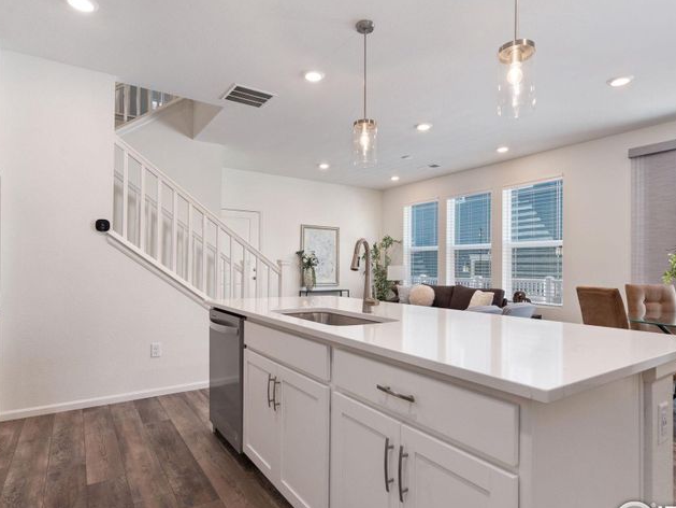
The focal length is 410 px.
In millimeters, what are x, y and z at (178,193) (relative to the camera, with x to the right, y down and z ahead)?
(-1528, -580, 4003)

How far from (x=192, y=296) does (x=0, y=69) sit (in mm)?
2149

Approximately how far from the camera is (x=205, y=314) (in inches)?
150

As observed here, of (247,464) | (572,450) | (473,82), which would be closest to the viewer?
(572,450)

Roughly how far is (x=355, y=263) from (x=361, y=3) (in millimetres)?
1517

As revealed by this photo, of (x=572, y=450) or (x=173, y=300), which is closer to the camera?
(x=572, y=450)

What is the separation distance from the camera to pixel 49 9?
259 cm

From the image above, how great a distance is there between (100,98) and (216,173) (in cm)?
200

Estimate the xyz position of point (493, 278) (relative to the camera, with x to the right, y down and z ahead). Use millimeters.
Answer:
(2363, 372, 6119)

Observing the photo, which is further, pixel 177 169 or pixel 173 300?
pixel 177 169

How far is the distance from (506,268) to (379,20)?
14.4 feet

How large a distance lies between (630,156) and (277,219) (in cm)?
501

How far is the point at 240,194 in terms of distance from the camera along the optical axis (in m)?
6.70

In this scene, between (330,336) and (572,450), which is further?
(330,336)

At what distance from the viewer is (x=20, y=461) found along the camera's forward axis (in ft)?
7.69

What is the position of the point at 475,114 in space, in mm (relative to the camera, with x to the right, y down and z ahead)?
(1411, -1419, 4197)

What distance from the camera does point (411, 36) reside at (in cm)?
276

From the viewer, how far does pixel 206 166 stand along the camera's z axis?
5303 millimetres

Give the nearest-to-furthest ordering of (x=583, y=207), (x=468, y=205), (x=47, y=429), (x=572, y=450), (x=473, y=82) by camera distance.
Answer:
(x=572, y=450) → (x=47, y=429) → (x=473, y=82) → (x=583, y=207) → (x=468, y=205)

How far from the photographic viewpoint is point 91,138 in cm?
336

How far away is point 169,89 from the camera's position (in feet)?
12.2

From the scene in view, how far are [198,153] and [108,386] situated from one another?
9.94 feet

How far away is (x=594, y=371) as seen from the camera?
3.09ft
